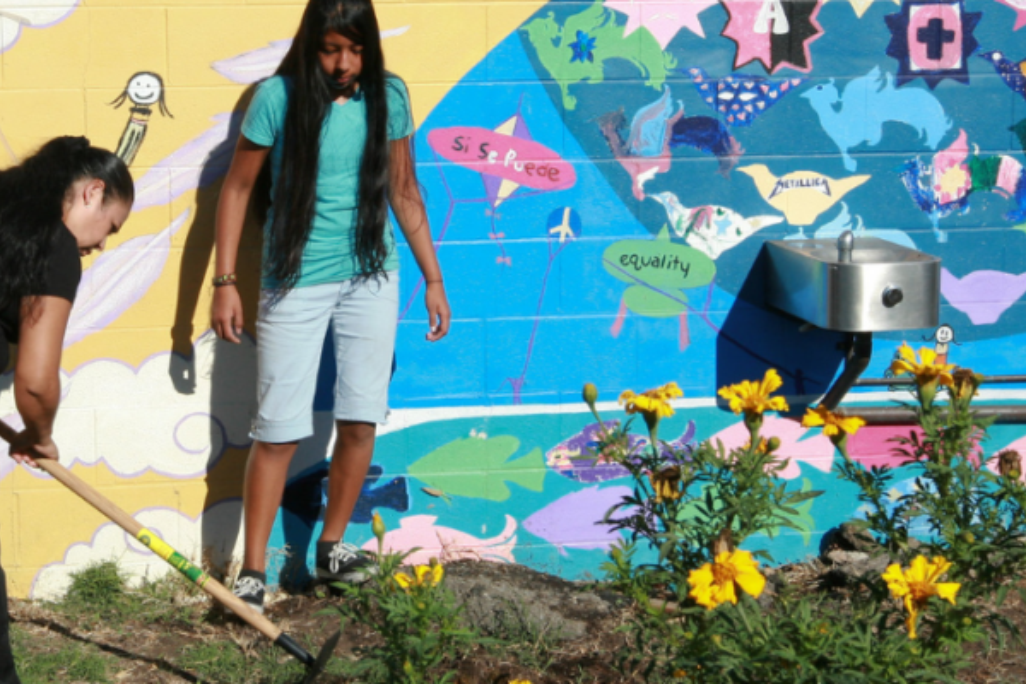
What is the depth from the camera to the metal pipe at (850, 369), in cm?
390.6
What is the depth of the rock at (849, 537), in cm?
419.5
